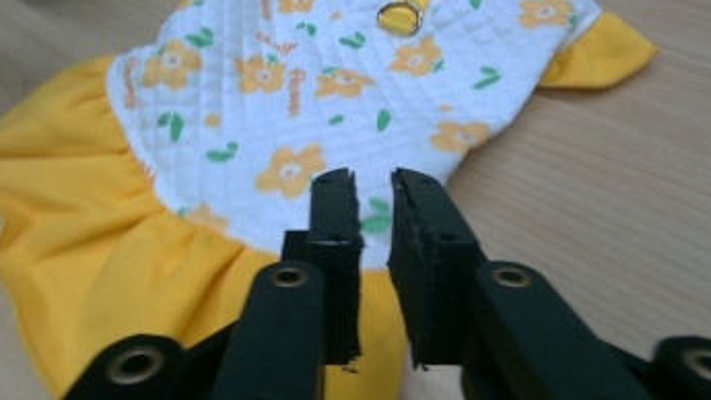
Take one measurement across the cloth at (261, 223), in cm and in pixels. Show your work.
True span ≈ 30.4 cm
Edge pixels: (39, 366), (599, 7)
Span in the image = √((599 − 39)² + (366 − 7)²) = 665 px
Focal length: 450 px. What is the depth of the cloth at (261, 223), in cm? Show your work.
Depth = focal length × true span / span in the image = 450 × 30.4 / 665 = 20.6 cm
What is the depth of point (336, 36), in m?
0.248
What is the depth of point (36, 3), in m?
0.340
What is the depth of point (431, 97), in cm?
21.3
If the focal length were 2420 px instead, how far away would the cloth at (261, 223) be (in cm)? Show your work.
Depth = focal length × true span / span in the image = 2420 × 30.4 / 665 = 110.6 cm
